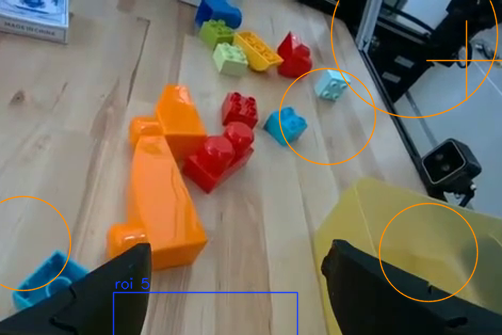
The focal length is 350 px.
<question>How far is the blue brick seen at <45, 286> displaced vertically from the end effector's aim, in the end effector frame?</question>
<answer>About 52 mm down.</answer>
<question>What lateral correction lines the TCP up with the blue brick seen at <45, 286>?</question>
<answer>Just about 97 mm to the left.</answer>
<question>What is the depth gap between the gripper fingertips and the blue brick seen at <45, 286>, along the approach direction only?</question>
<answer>Roughly 59 mm.</answer>
